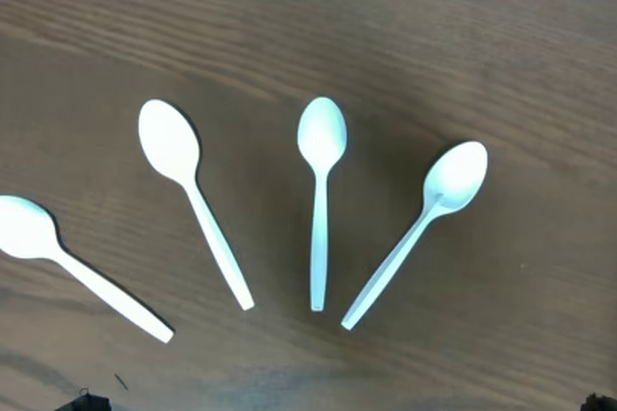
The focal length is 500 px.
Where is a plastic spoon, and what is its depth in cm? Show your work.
Position in the image: (170, 141)
Edge pixels: (148, 101), (251, 306)
Span in pixels = √((251 - 148)² + (306 - 101)²) = 229 px
True span ≈ 16.9 cm
Distance from the camera = focal length × true span / span in pixels = 500 × 16.9 / 229 = 36.9 cm
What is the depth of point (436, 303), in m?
0.353
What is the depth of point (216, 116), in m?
0.380
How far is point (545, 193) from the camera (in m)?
0.381
